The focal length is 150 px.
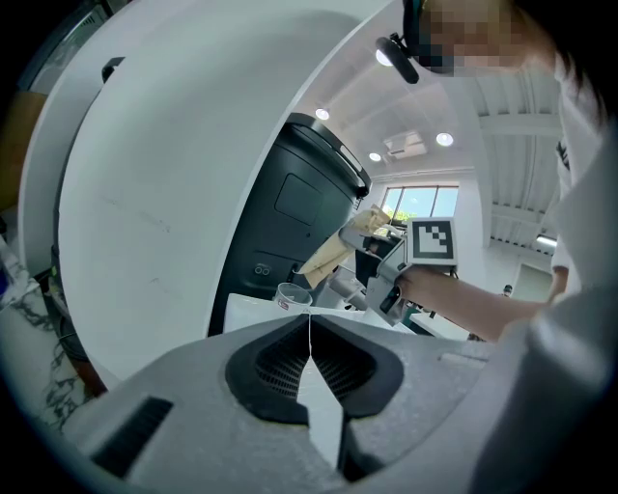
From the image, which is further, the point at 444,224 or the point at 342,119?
the point at 342,119

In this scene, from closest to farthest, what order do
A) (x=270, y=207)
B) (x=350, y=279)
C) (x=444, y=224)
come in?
(x=444, y=224) < (x=270, y=207) < (x=350, y=279)

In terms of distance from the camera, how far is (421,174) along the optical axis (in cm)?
448.2

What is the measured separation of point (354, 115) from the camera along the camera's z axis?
4136mm

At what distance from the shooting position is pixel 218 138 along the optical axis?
0.24 meters

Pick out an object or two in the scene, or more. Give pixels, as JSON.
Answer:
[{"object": "cup", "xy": [293, 296]}]

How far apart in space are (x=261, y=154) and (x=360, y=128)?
6.38m

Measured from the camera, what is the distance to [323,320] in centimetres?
9.7

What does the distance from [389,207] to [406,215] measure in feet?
3.04

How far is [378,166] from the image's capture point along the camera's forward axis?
5.93 m

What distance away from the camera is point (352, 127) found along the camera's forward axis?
4706mm

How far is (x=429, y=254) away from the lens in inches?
5.90

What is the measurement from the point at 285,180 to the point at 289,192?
0.04m

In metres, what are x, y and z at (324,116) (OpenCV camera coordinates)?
(0.530, -4.501, 4.153)

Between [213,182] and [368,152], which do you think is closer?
[213,182]

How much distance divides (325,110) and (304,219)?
5.76m

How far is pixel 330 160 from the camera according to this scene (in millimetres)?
477

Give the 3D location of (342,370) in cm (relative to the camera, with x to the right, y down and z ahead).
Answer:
(1.9, 7.5, 6.9)
